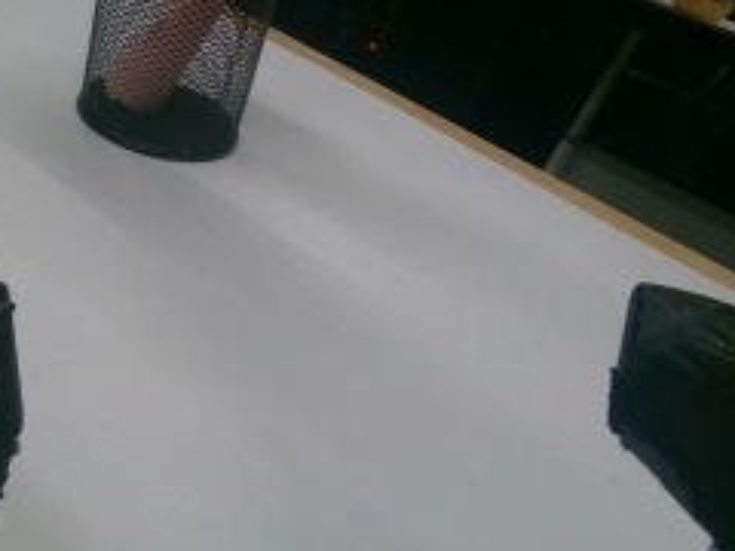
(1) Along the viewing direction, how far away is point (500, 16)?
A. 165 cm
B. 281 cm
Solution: A
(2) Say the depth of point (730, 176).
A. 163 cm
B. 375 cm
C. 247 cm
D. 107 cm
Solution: A
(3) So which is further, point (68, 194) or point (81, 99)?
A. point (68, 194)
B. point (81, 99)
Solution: B
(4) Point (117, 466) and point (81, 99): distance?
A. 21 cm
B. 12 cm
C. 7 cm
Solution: A
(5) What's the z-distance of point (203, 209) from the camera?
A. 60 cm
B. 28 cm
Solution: B
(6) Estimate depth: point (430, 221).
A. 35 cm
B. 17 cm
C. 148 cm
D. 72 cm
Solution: A
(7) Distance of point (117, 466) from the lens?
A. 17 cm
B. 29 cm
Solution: A
